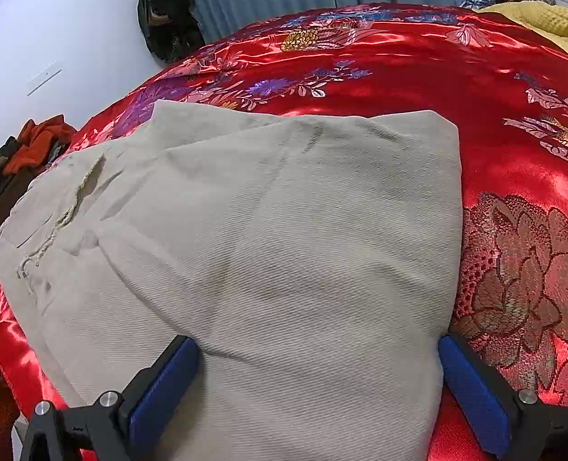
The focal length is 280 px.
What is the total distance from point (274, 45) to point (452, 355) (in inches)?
18.22

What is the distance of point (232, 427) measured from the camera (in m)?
0.08

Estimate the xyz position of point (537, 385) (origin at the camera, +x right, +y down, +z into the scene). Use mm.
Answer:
(83, 50, 53)

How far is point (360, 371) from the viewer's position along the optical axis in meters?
0.08

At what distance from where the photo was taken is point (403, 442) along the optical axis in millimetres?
60

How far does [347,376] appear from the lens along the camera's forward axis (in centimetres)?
7.6

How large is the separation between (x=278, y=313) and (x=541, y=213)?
0.13m

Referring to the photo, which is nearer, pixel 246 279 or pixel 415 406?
pixel 415 406

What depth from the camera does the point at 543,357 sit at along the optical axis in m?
0.06

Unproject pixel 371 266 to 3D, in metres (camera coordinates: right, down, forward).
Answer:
(0.031, 0.013, 0.096)

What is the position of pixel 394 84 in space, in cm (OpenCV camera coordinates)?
(9.2, -13.1, 21.0)

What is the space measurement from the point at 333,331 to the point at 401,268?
0.03 meters

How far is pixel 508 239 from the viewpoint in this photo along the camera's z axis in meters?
0.09

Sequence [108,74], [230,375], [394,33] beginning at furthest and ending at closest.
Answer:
[108,74] → [394,33] → [230,375]

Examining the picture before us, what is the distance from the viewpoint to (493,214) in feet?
0.33

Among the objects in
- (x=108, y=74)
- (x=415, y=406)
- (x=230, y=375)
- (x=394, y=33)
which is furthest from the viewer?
(x=108, y=74)

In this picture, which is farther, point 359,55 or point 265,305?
point 359,55

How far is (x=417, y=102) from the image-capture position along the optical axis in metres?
0.18

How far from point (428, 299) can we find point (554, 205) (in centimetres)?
8.8

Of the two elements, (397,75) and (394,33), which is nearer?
(397,75)

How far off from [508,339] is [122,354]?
0.16 m

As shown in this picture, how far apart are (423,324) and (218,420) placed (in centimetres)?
7.9

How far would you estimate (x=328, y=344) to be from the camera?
0.276 ft
